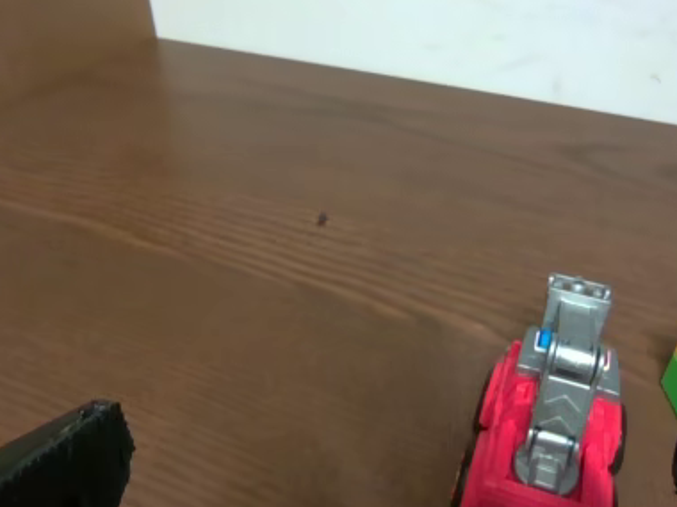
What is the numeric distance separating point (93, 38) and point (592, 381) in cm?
64.9

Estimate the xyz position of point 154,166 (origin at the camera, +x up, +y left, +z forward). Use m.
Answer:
(0.072, 0.150, 0.488)

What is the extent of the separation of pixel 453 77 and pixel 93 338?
442 mm

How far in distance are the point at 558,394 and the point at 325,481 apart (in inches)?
4.50

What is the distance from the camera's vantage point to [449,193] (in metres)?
0.446

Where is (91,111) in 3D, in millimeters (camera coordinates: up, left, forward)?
(138, 235, 574)

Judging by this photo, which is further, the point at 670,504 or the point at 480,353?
the point at 480,353

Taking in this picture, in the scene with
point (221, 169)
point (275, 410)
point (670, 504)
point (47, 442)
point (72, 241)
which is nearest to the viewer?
point (47, 442)

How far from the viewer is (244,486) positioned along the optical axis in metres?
0.265

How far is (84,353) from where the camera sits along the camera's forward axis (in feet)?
1.085

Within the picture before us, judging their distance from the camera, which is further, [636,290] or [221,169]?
[221,169]

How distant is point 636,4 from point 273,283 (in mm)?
413

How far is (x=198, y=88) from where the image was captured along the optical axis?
0.613 meters

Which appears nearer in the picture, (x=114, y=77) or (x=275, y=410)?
(x=275, y=410)

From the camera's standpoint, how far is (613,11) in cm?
50.1

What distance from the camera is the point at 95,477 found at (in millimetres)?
93

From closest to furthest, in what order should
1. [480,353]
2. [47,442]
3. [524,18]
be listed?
[47,442] → [480,353] → [524,18]

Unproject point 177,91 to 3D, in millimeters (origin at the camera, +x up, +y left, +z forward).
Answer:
(167, 164, 606)

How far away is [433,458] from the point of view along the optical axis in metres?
0.270

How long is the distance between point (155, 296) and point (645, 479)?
0.284 meters

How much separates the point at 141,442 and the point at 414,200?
0.250m

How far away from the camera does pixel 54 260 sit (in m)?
0.395

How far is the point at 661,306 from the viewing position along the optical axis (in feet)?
1.118
